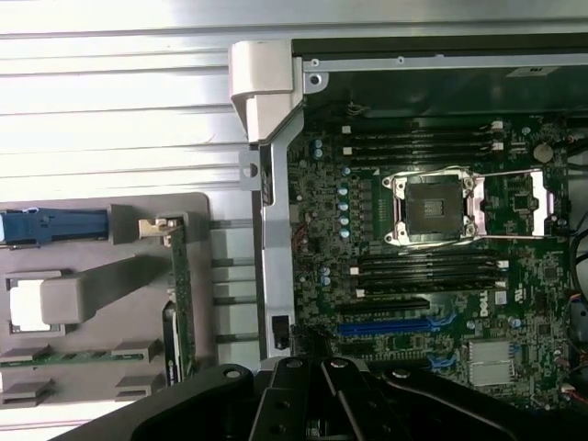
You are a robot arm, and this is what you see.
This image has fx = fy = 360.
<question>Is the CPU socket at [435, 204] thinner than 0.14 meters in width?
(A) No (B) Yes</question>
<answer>(B)</answer>
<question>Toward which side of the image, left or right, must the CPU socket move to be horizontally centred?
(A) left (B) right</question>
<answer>(A)</answer>
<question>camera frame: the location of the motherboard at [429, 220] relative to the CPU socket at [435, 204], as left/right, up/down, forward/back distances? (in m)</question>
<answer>Left by 0.006 meters, down by 0.016 meters, forward by 0.000 meters</answer>
